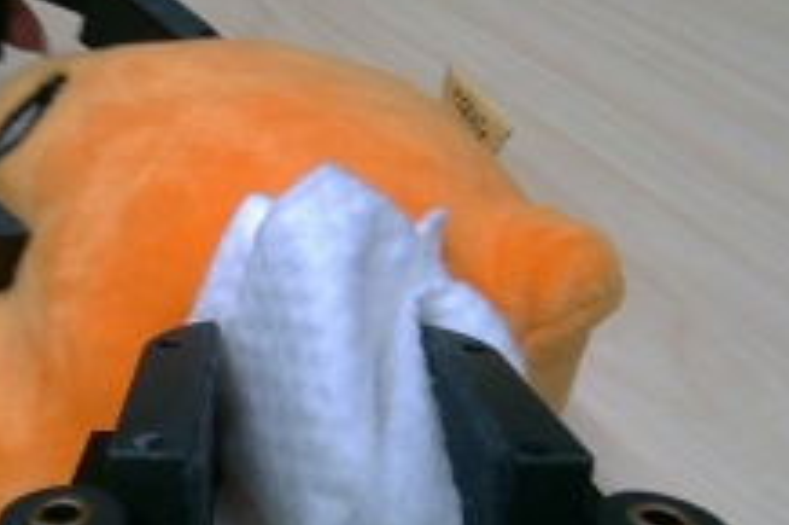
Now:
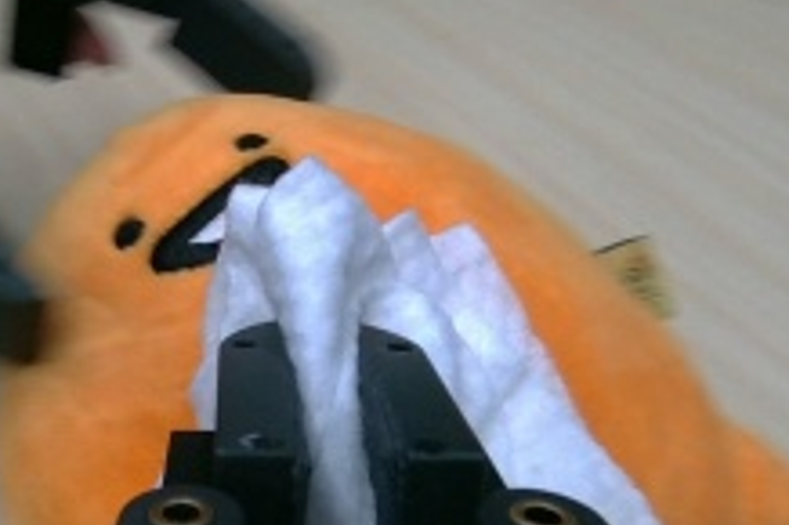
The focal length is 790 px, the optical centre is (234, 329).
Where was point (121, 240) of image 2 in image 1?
moved
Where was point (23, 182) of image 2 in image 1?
out of view
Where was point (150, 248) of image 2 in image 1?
moved
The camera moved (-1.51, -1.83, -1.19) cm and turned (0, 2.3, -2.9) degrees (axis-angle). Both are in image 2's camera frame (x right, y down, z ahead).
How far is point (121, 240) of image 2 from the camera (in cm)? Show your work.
Same point in image 1: it moved, so can't triangulate
Depth by eye ~ 14.7 cm
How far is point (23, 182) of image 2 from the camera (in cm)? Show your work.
Same point in image 1: out of view, so can't triangulate
Depth by eye ~ 29.1 cm
